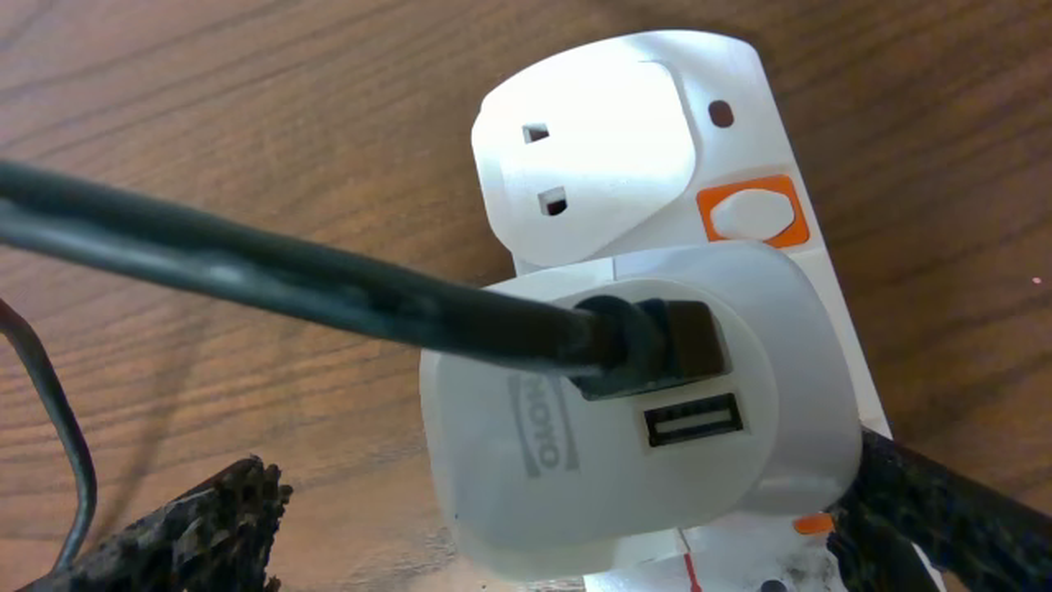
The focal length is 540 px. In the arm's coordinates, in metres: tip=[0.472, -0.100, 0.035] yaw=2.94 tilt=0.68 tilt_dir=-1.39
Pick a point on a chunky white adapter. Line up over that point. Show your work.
Chunky white adapter: at (627, 411)
Going straight down, the gripper lands at: (519, 489)
Offset right in the image ~ 0.021 m
Offset up in the image ~ 0.014 m
Image right, in the arm's axes = (cos(yaw), sin(yaw)) = (cos(2.94), sin(2.94)) = (-0.980, 0.200)
Image up, in the arm's axes = (-sin(yaw), cos(yaw)) = (-0.200, -0.980)
Move = offset right * image right + offset up * image up = 0.021 * (-0.980, 0.200) + 0.014 * (-0.200, -0.980) = (-0.023, -0.010) m
Target = tip + move = (0.472, -0.100) + (-0.023, -0.010) = (0.449, -0.110) m
Length of the move = sqrt((-0.023)**2 + (-0.010)**2) = 0.025 m
Lined up to begin with (within 0.02 m)? 0.025 >= 0.02, so no
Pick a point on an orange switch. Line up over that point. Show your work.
Orange switch: at (753, 216)
Going straight down, the gripper lands at: (519, 489)
Offset right in the image ~ 0.045 m
Offset up in the image ~ 0.054 m
Image right, in the arm's axes = (cos(yaw), sin(yaw)) = (cos(2.94), sin(2.94)) = (-0.980, 0.200)
Image up, in the arm's axes = (-sin(yaw), cos(yaw)) = (-0.200, -0.980)
Move = offset right * image right + offset up * image up = 0.045 * (-0.980, 0.200) + 0.054 * (-0.200, -0.980) = (-0.055, -0.044) m
Target = tip + move = (0.472, -0.100) + (-0.055, -0.044) = (0.417, -0.144) m
Length of the move = sqrt((-0.055)**2 + (-0.044)**2) = 0.070 m
Lined up to begin with (within 0.02 m)? 0.070 >= 0.02, so no
